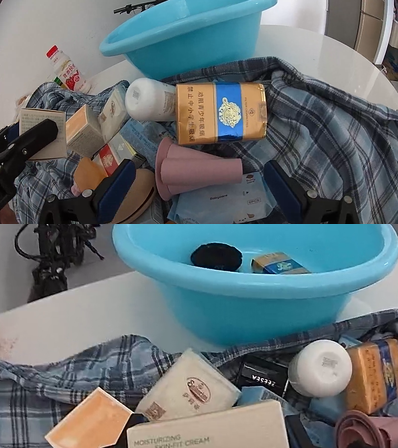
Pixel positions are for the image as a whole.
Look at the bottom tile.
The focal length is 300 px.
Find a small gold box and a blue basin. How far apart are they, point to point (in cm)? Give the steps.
Small gold box: at (278, 264), depth ≈ 38.6 cm
Blue basin: at (256, 253), depth ≈ 43.5 cm
Gap across the image ≈ 3.8 cm
Depth gap = 43.5 - 38.6 = 4.9 cm
Distance = √(gap across the image² + depth gap²) = √(3.8² + 4.9²) = 6.2 cm
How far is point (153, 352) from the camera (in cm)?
25.8
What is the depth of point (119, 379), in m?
0.257
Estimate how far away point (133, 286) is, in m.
0.407
